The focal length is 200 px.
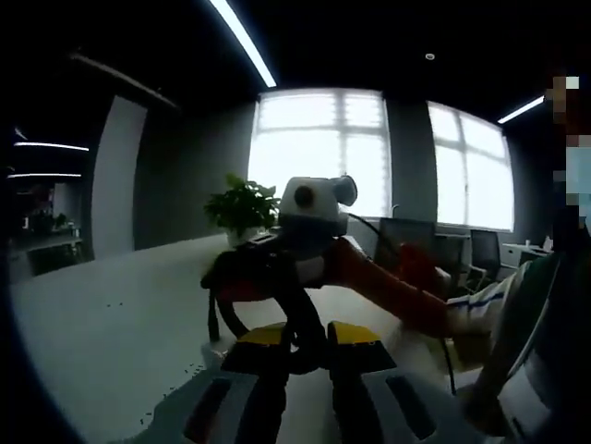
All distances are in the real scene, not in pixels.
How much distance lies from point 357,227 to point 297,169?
0.98 m

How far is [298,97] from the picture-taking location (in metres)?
2.19

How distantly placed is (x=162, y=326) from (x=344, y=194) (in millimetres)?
358

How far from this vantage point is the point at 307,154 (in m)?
2.23

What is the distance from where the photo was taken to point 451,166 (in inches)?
75.96

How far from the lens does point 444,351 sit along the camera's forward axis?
7.53 inches

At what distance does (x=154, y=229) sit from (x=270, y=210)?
2506 mm

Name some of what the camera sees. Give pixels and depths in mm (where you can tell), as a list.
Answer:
- black cable (297, 319)
- potted plant (242, 209): 792 mm
- white desk (120, 324)

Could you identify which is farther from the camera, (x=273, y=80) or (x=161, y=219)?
(x=161, y=219)

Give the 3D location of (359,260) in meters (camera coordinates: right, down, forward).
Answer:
(0.072, 0.039, 0.245)

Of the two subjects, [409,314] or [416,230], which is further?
[416,230]

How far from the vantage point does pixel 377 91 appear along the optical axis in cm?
199.8

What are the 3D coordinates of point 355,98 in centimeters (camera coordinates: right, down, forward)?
(68.6, -173.7, 208.4)

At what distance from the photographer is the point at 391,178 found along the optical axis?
207.7cm

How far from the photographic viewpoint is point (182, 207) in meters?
2.25

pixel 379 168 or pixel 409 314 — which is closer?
pixel 409 314

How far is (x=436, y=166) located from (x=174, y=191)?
3513mm

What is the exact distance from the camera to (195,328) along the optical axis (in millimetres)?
258
